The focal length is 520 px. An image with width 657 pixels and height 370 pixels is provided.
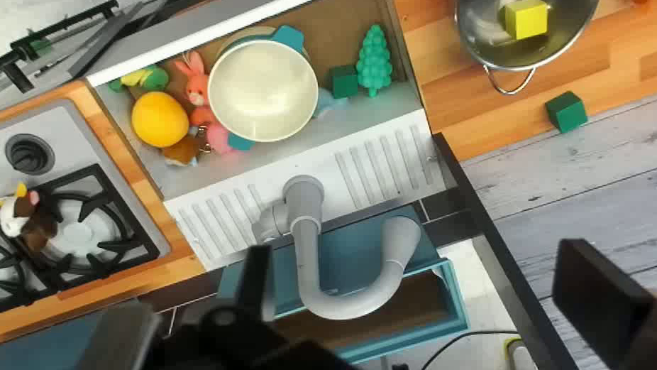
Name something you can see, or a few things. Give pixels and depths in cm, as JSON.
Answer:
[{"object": "toy", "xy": [27, 219], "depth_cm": 56.5}]

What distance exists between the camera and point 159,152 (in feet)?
2.088

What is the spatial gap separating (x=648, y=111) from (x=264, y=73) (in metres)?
0.469

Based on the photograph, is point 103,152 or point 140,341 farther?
point 103,152

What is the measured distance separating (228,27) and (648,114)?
1.659 feet

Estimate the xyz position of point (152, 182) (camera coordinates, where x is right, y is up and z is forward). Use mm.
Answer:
(-202, 2, 599)

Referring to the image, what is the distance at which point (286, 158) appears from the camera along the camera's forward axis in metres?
0.608

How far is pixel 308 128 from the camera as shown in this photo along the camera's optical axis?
2.134ft

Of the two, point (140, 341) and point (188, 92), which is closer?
point (140, 341)

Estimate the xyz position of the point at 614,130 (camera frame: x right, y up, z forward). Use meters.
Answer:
(0.346, 0.066, 0.629)

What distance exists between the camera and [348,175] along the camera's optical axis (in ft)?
2.066

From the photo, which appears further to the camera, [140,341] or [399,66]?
[399,66]

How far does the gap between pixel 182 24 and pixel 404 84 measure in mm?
274

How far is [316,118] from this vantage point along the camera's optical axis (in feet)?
2.174

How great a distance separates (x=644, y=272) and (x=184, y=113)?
510 mm

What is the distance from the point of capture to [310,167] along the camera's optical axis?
61.8cm

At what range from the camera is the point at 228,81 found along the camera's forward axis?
61.6cm

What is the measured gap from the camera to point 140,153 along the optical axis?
0.608 m
